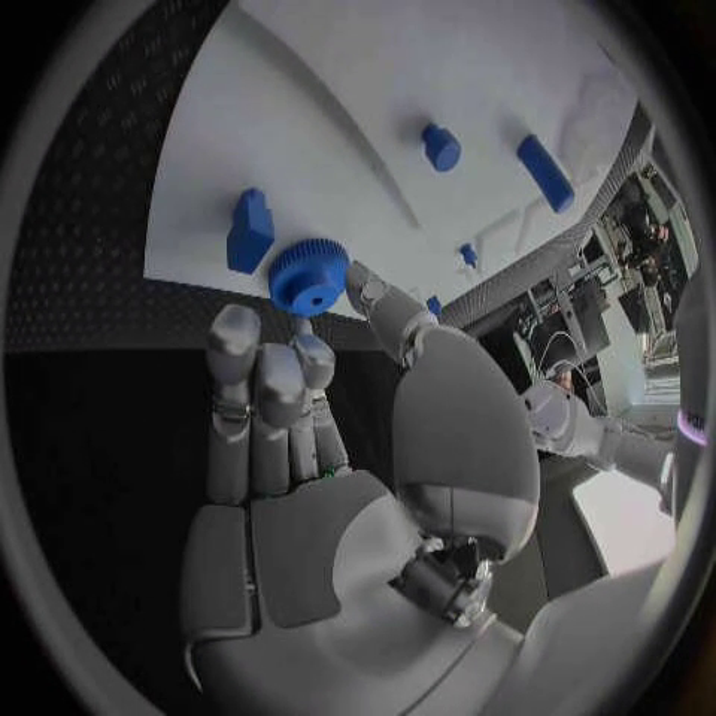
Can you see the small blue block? Yep
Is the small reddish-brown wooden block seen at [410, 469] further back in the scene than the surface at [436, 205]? No small reddish-brown wooden block in this image
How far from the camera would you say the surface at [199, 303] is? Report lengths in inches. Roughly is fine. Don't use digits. Five inches
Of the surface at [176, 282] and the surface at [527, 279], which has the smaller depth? The surface at [176, 282]
